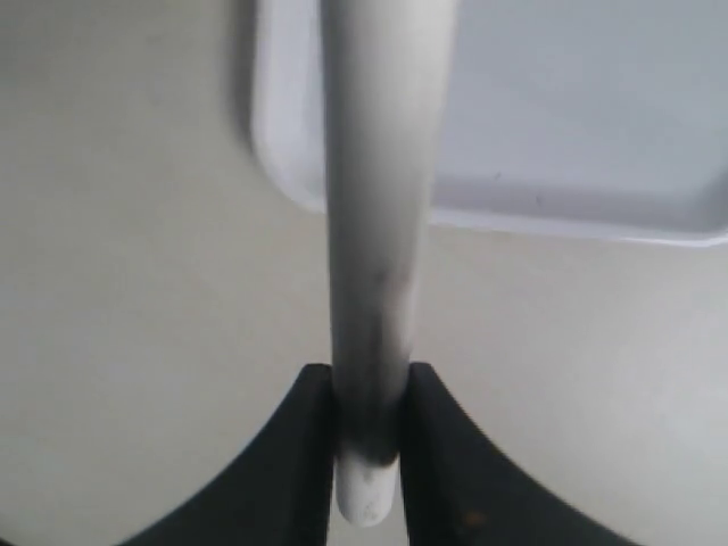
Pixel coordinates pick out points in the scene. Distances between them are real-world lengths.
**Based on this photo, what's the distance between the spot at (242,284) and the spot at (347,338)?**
Around 0.146 metres.

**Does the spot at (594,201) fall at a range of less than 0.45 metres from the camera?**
yes

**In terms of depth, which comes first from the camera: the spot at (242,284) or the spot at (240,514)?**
The spot at (240,514) sits closer.

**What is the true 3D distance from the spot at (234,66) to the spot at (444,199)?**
Roughly 0.092 metres.

